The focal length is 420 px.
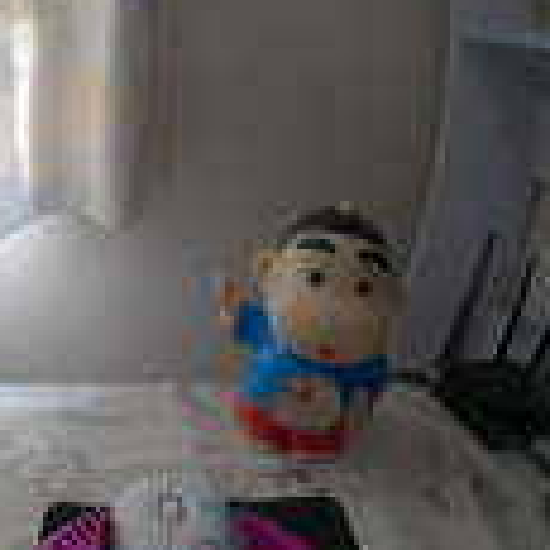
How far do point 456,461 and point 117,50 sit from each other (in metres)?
0.594

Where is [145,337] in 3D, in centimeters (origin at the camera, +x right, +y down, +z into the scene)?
(-20.5, 9.7, 64.0)

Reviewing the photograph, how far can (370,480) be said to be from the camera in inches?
14.21

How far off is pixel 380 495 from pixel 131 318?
449mm

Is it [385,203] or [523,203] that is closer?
[385,203]

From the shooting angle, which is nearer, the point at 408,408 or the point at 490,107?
the point at 408,408

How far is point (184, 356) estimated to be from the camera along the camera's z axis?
2.214 ft

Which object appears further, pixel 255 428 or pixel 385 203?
pixel 385 203

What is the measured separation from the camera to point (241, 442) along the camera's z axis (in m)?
0.372

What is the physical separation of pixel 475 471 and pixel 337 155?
466mm

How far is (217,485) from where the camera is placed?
0.315 metres

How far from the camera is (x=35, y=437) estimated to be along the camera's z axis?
31.0 centimetres

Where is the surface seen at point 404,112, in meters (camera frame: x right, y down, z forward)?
(0.219, -0.267, 0.618)

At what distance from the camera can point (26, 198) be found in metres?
0.471

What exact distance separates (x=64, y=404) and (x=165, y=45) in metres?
0.463

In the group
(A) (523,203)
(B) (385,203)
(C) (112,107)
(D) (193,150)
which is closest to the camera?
(C) (112,107)

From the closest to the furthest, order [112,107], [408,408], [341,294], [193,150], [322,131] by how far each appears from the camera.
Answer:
[341,294], [112,107], [408,408], [193,150], [322,131]

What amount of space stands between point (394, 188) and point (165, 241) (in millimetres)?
377

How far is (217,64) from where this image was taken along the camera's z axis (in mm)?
517

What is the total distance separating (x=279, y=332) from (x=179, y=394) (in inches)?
6.39

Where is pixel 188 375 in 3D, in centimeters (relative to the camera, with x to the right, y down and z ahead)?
(-14.6, 17.1, 69.3)

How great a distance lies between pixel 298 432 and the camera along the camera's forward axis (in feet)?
1.179

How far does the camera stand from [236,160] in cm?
57.8
